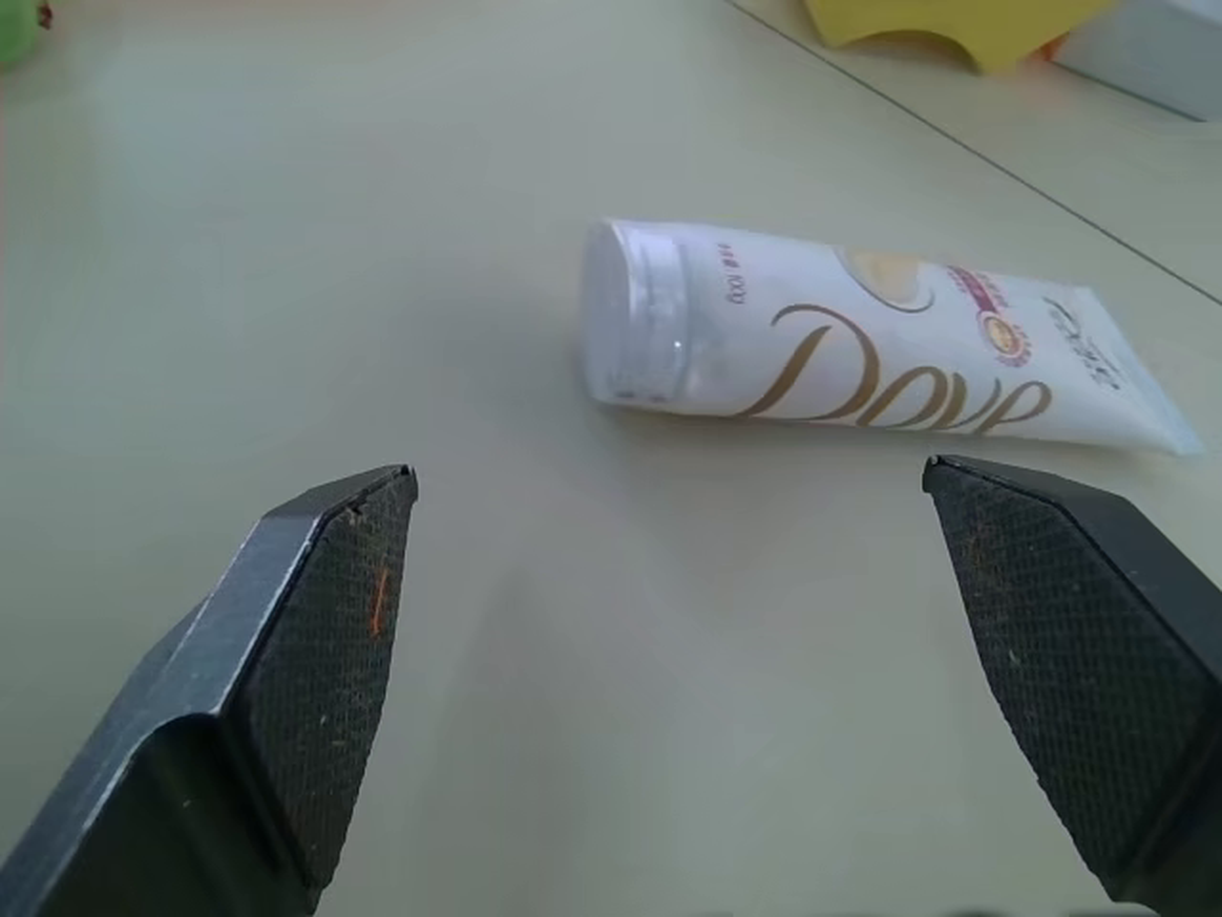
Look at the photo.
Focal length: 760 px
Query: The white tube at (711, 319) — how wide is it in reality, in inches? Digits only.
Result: 1.6
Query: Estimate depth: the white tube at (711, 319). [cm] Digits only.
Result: 14.3
